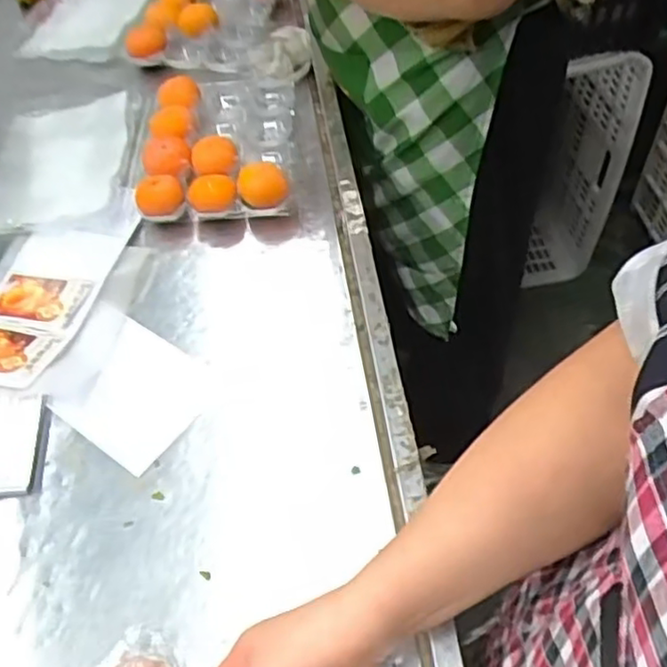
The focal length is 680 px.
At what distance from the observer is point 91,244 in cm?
71.5

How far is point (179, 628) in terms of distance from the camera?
1.576 ft

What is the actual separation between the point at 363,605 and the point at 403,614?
0.02 metres

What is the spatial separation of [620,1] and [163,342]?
3.365 feet

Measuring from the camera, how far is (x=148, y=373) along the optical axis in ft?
1.99

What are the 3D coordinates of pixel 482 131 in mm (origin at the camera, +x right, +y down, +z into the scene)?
(152, -207, 690)

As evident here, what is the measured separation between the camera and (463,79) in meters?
0.65

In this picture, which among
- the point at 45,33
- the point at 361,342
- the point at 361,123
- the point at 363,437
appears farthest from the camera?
the point at 45,33

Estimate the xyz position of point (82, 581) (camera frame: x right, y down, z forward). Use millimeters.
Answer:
(-190, 187, 510)

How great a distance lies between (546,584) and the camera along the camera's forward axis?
0.42 meters

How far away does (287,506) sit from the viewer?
52.9 centimetres

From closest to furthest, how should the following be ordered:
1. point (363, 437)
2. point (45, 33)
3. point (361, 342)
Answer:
point (363, 437) < point (361, 342) < point (45, 33)

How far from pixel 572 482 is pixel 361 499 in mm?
195

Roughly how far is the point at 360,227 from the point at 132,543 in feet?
1.15

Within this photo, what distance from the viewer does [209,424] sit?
1.881ft

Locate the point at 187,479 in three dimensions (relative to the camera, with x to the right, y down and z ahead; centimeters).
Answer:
(-11.8, 11.8, 54.7)

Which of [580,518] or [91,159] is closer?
[580,518]

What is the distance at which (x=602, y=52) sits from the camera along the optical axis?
123.4cm

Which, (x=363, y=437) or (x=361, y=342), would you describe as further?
(x=361, y=342)

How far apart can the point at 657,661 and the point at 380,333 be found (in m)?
0.40

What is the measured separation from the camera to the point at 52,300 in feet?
2.17

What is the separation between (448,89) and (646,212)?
4.164ft

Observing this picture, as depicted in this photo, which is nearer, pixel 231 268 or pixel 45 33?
pixel 231 268
